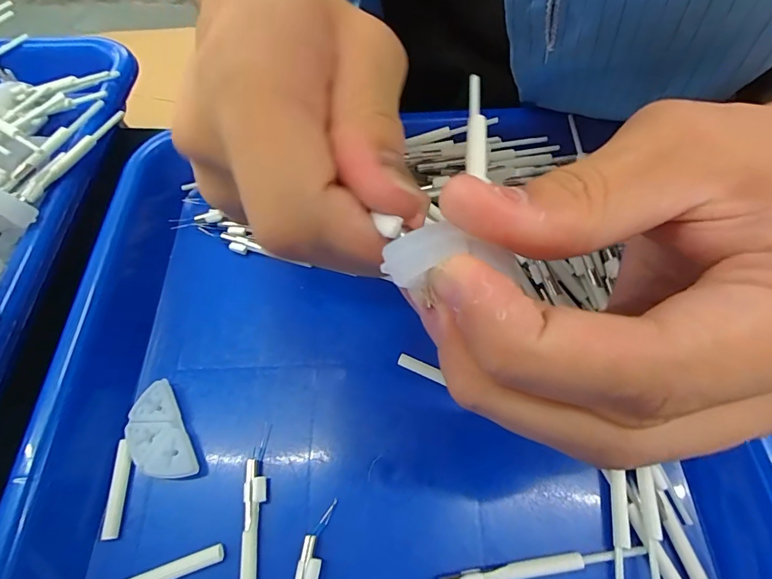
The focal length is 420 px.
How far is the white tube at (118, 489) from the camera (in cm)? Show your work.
Edge pixels: (125, 439), (107, 540)
Real size ≈ 3.8 cm
Apparent size = sqrt((125 - 107)^2 + (540 - 439)^2) = 103 px
Depth = focal length * real size / apparent size = 420 * 3.8 / 103 = 15.5 cm
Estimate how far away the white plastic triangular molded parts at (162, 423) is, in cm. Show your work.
Edge pixels: (153, 382), (188, 477)
Real size ≈ 3.9 cm
Apparent size = sqrt((188 - 153)^2 + (477 - 382)^2) = 101 px
Depth = focal length * real size / apparent size = 420 * 3.9 / 101 = 16.2 cm
